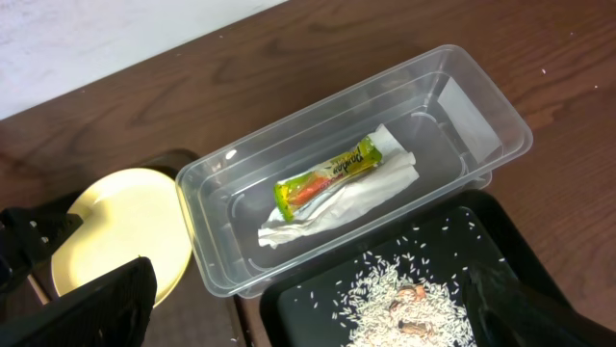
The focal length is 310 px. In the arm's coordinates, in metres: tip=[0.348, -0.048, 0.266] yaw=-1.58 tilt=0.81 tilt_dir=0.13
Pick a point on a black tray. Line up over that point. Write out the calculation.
Black tray: pixel (300, 324)
Going straight down, the gripper lands at: (341, 292)
Gap right in the picture ~ -0.046 m
Gap up in the picture ~ -0.032 m
Picture right, in the arm's axes = (cos(yaw), sin(yaw)) = (cos(-1.58), sin(-1.58)) = (-0.009, -1.000)
Picture up, in the arm's axes = (-sin(yaw), cos(yaw)) = (1.000, -0.009)
Move = gap right * picture right + gap up * picture up = -0.046 * (-0.009, -1.000) + (-0.032) * (1.000, -0.009) = (-0.032, 0.046) m
Goal = tip + move = (0.348, -0.048) + (-0.032, 0.046) = (0.316, -0.002) m
Distance to move = sqrt((-0.032)**2 + 0.046**2) = 0.056 m
Already lined up (within 0.02 m)? 0.056 >= 0.02, so no
